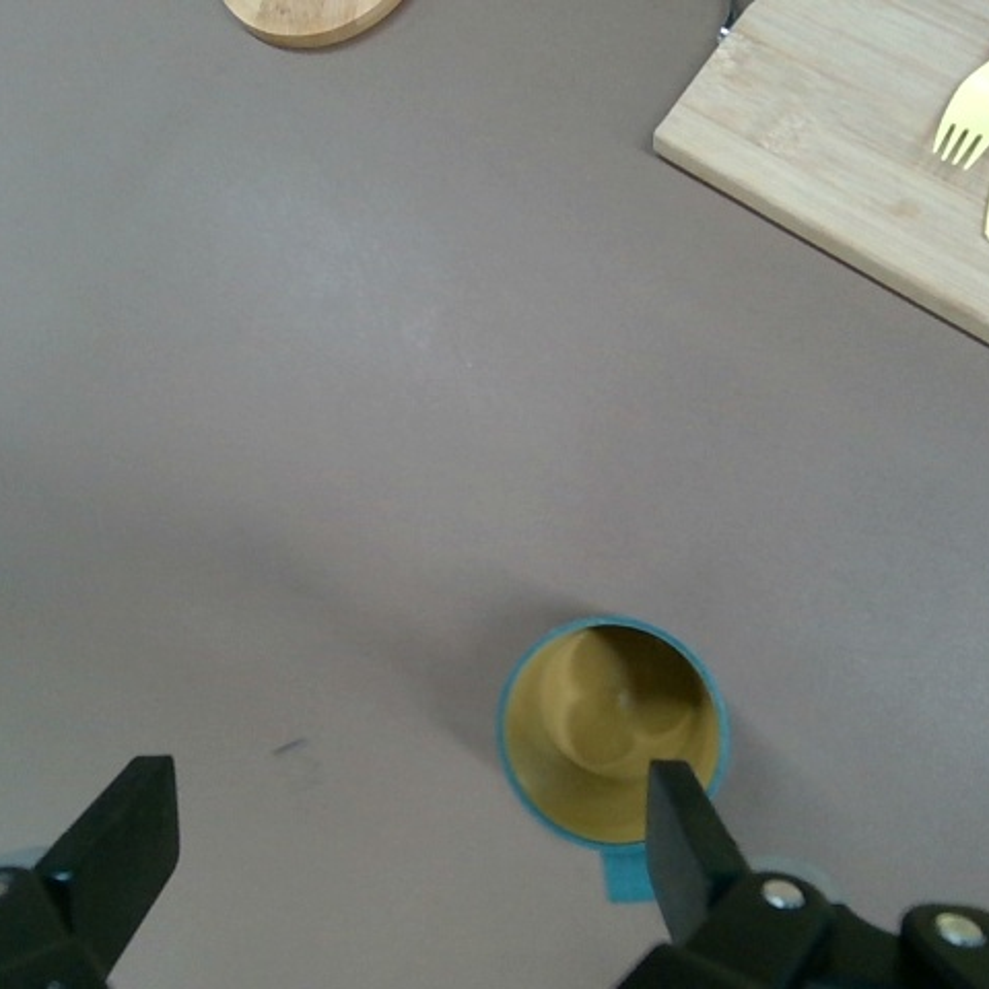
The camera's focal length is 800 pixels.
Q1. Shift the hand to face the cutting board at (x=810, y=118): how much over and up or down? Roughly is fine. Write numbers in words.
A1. One hundred seventy-seven millimetres right, two hundred twenty-seven millimetres up

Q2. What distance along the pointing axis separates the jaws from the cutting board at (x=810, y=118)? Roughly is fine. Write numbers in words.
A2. Two hundred thirty-seven millimetres

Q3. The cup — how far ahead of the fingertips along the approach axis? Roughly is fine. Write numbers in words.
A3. Two hundred thirteen millimetres

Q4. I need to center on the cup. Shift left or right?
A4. Right

